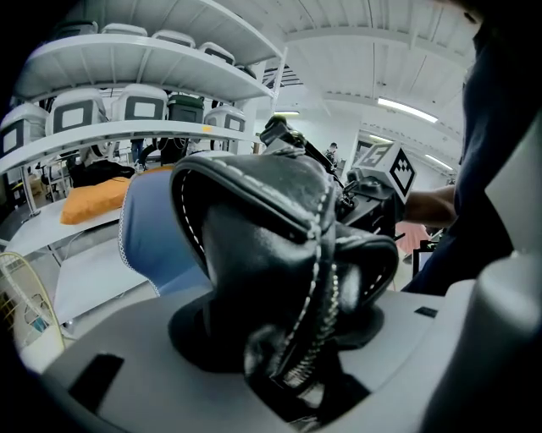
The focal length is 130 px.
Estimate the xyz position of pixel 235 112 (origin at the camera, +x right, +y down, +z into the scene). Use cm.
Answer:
(-32.6, -90.0, 90.3)

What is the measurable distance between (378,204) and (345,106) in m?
4.92

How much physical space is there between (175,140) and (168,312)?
139.7 centimetres

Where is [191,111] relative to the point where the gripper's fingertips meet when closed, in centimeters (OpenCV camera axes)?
(-58.6, -80.9, 55.6)

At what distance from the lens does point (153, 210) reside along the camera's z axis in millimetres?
320

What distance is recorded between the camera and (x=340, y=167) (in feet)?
12.90

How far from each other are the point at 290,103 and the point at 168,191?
5203 millimetres

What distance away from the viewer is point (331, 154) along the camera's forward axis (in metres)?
3.21

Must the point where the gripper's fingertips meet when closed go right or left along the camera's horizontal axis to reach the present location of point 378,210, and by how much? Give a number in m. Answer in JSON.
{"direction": "right", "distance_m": 0.144}

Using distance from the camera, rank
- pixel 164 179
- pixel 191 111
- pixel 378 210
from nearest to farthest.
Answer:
1. pixel 378 210
2. pixel 164 179
3. pixel 191 111

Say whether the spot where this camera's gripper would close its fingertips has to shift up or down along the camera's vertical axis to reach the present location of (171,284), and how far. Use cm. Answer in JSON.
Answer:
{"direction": "down", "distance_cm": 21.6}

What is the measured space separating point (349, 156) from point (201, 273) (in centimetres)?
517.9

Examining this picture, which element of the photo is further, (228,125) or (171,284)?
(228,125)

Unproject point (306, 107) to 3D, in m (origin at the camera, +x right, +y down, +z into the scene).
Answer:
(1.198, -3.916, 3.689)

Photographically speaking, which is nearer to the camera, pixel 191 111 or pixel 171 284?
pixel 171 284

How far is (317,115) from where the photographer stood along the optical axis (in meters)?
3.71

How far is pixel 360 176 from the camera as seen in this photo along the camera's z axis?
0.633 feet

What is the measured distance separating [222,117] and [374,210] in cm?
119.8

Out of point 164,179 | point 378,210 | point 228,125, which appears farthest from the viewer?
point 228,125

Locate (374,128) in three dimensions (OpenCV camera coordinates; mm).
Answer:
(3685, -3209, 3324)

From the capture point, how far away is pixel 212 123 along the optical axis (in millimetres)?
867

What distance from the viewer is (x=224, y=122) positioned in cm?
87.4

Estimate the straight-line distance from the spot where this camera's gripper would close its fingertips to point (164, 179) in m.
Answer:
0.48

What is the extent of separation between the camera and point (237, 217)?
7.1cm

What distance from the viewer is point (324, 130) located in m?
3.84

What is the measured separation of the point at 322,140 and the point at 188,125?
4670mm
